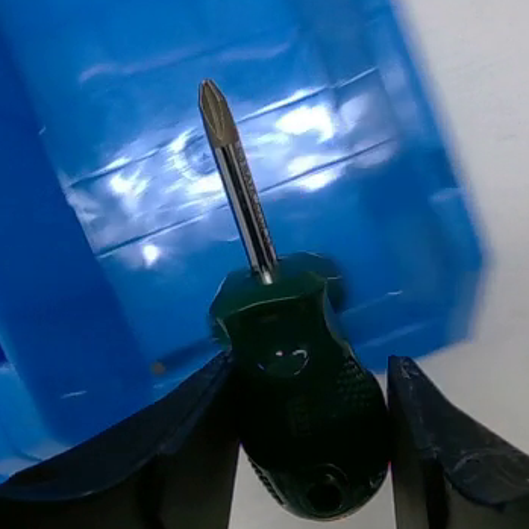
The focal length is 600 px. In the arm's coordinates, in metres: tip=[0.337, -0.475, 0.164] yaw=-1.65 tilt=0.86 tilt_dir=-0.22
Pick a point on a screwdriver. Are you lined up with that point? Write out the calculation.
Screwdriver: at (313, 420)
Spot straight below the gripper: (315, 368)
Offset right in the picture ≈ -0.002 m
Offset up in the picture ≈ -0.009 m
Picture right, in the arm's axes = (cos(yaw), sin(yaw)) = (cos(-1.65), sin(-1.65)) = (-0.079, -0.997)
Picture up, in the arm's axes = (-sin(yaw), cos(yaw)) = (0.997, -0.079)
Move = offset right × picture right + offset up × picture up = -0.002 × (-0.079, -0.997) + (-0.009) × (0.997, -0.079) = (-0.009, 0.003) m
Target = tip + move = (0.337, -0.475) + (-0.009, 0.003) = (0.328, -0.472) m
Distance to move = √((-0.009)² + 0.003²) = 0.009 m
Lined up (within 0.02 m)? 0.009 < 0.02, so yes
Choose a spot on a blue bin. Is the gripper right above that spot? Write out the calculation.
Blue bin: at (50, 234)
Spot straight below the gripper: (315, 368)
Offset right in the picture ≈ -0.090 m
Offset up in the picture ≈ 0.040 m
Picture right, in the arm's axes = (cos(yaw), sin(yaw)) = (cos(-1.65), sin(-1.65)) = (-0.079, -0.997)
Picture up, in the arm's axes = (-sin(yaw), cos(yaw)) = (0.997, -0.079)
Move = offset right × picture right + offset up × picture up = -0.090 × (-0.079, -0.997) + 0.040 × (0.997, -0.079) = (0.047, 0.087) m
Target = tip + move = (0.337, -0.475) + (0.047, 0.087) = (0.384, -0.388) m
Distance to move = √(0.047² + 0.087²) = 0.099 m
Lined up (within 0.02 m)? 0.099 ≥ 0.02, so no
